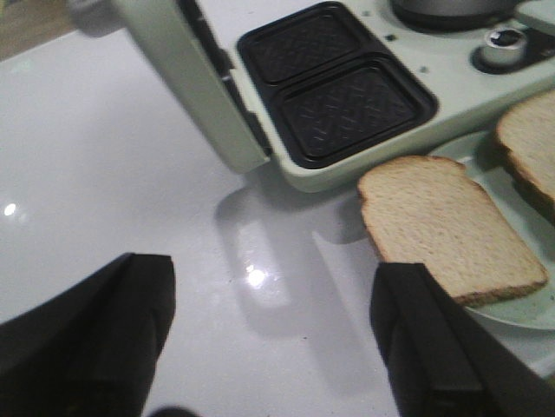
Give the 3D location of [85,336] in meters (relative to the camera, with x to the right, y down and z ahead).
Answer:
(-0.036, 0.027, 0.080)

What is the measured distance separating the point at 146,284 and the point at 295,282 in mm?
276

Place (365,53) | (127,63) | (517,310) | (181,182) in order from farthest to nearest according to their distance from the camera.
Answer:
(127,63) → (181,182) → (365,53) → (517,310)

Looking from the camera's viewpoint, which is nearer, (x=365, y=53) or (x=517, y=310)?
(x=517, y=310)

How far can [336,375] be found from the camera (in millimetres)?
311

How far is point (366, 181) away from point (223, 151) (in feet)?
0.425

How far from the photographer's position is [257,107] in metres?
0.423

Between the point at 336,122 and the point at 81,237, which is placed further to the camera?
the point at 81,237

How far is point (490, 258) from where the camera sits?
0.317 m

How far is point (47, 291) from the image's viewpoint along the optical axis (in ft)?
1.389

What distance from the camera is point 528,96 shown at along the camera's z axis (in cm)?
37.8

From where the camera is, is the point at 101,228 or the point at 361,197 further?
the point at 101,228

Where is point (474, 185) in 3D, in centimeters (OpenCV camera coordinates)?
(16.2, -0.3, 35.3)

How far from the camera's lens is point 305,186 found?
37.1 cm

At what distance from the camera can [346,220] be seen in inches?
15.43

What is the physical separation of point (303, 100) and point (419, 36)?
0.134m

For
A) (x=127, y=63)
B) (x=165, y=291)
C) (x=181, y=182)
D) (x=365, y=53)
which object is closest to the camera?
(x=165, y=291)

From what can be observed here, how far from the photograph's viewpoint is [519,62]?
0.375m

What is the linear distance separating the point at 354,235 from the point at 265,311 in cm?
10.2

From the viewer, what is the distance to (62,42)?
2.483 ft

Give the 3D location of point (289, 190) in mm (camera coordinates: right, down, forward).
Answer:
(11, 1, 428)

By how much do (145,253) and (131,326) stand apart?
1.207 ft

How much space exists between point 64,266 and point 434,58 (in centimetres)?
42.1
